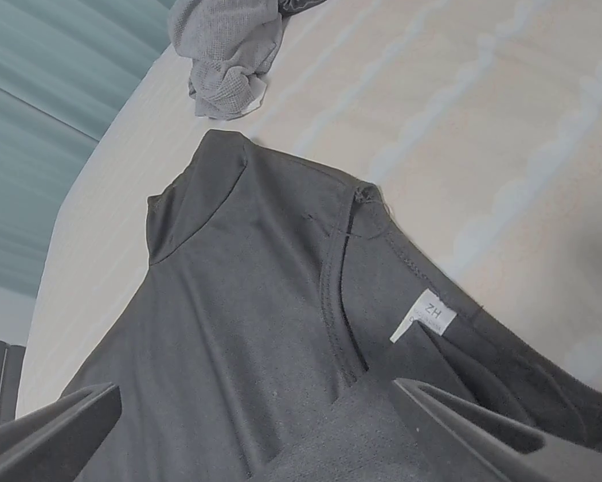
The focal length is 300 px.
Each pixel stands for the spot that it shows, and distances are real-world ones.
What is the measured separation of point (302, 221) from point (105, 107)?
5.173ft

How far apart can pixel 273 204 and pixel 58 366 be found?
563 millimetres

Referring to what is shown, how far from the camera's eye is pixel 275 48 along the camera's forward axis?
1.108ft

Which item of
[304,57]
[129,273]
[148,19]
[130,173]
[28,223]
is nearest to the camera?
[304,57]

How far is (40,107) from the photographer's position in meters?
1.060

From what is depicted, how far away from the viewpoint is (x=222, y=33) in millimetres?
295

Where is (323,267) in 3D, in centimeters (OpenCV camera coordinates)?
(1.4, 1.6, 18.3)

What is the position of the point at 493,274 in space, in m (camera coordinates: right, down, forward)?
(0.092, 0.016, 0.132)

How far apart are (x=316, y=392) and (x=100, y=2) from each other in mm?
1612

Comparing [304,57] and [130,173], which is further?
[130,173]

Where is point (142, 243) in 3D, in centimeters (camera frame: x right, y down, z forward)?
(-21.1, 0.3, 36.2)

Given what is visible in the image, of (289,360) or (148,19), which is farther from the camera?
(148,19)

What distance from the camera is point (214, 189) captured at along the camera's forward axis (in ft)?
0.887

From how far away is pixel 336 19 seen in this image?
287mm

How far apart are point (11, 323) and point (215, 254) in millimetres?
2606

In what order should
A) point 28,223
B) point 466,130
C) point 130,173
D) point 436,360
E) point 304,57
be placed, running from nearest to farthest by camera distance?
point 436,360 → point 466,130 → point 304,57 → point 130,173 → point 28,223

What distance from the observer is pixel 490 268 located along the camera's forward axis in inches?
5.27

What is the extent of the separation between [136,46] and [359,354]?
1584 millimetres

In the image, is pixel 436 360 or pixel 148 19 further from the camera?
pixel 148 19

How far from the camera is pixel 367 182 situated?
0.184 meters

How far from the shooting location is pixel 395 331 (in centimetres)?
14.9

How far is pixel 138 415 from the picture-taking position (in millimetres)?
235

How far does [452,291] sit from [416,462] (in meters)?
0.081
